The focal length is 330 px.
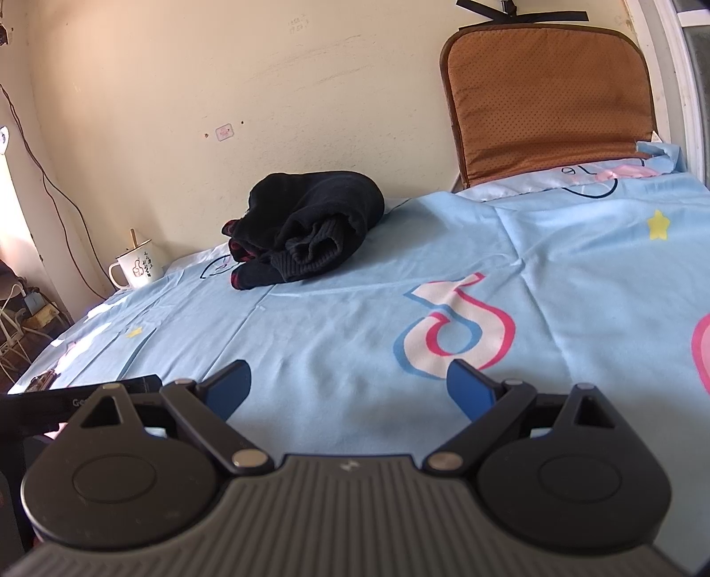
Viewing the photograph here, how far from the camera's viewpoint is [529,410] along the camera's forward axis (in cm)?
7.5

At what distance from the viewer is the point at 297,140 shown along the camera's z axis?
479 mm

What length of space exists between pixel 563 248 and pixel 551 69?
0.318 m

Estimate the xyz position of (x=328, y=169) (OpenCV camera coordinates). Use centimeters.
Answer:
(-2.9, -18.1, 49.2)

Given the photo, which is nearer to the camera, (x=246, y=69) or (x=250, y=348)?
(x=250, y=348)

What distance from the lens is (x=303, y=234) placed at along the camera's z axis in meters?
0.349

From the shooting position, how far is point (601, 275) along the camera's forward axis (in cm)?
17.3

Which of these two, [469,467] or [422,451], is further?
[422,451]

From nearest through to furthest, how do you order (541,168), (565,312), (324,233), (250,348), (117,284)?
(565,312) → (250,348) → (324,233) → (541,168) → (117,284)

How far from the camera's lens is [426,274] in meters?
0.263

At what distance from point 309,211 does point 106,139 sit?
1.871 ft

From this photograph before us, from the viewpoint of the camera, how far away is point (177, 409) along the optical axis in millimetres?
71

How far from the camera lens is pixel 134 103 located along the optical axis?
1.564 ft

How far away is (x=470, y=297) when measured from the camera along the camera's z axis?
0.689ft

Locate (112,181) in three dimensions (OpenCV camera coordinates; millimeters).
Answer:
(-521, -232, 574)

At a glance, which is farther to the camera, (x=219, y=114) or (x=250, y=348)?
(x=219, y=114)

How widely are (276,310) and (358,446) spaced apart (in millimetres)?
175

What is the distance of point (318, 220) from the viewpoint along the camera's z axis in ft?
1.090

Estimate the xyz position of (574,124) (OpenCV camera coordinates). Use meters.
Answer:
(0.327, -0.233, 0.352)

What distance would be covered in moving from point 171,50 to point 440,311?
2.004ft

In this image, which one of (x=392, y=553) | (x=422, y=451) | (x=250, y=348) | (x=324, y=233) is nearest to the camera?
(x=392, y=553)

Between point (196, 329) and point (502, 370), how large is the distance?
0.924ft

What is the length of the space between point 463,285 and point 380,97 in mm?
337
